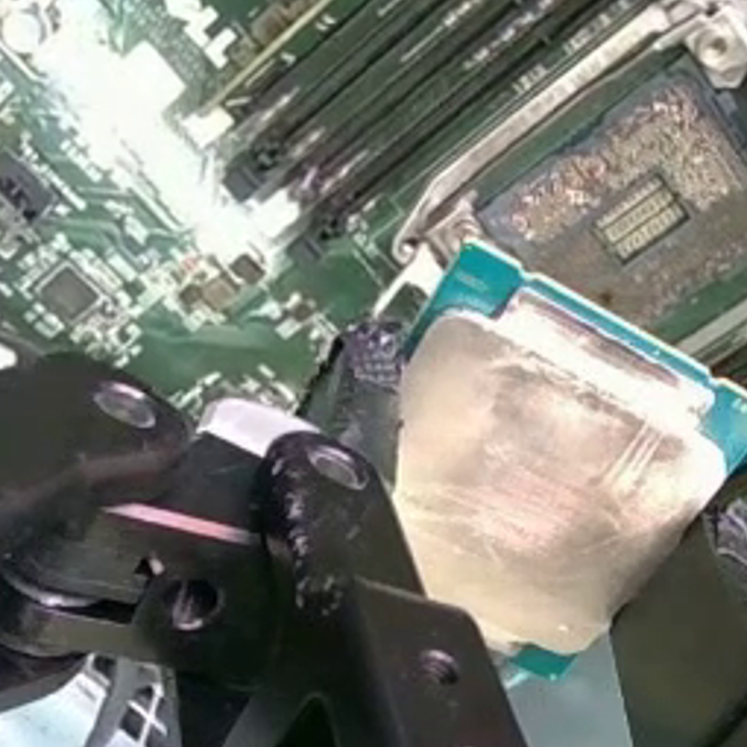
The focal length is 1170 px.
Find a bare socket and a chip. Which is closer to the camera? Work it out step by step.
Bare socket: at (651, 194), depth ≈ 27.1 cm
Chip: at (558, 484), depth ≈ 14.3 cm
Depths: 14.3 < 27.1
Answer: chip
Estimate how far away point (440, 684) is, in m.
0.09
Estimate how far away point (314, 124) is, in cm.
26.1
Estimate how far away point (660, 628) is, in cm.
14.4
